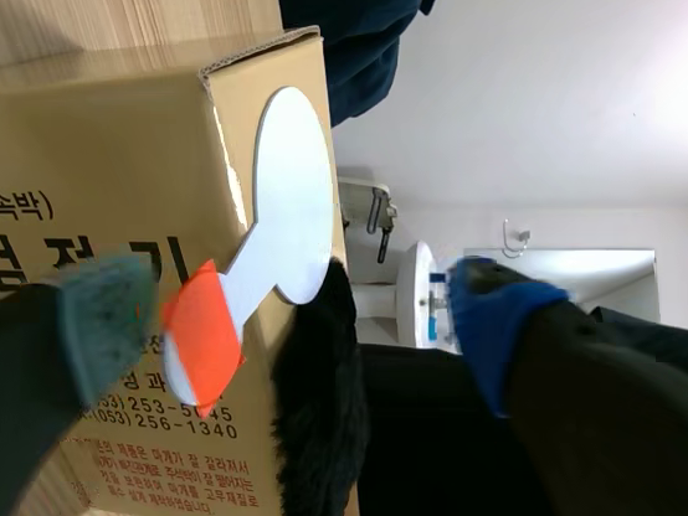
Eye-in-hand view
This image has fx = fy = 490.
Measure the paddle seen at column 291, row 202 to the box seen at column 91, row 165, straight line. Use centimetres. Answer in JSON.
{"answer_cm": 5.7}

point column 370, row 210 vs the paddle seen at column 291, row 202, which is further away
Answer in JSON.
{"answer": "point column 370, row 210"}

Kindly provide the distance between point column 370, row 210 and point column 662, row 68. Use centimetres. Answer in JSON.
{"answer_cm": 117.6}

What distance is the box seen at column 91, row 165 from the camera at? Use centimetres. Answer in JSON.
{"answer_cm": 12.1}

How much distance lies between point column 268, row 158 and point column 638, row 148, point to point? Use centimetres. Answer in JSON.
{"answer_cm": 205.8}

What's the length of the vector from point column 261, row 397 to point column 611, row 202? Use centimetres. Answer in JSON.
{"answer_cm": 265.1}

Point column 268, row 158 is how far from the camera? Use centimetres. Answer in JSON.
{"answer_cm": 13.7}

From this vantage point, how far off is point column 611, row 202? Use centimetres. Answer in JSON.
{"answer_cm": 240.1}

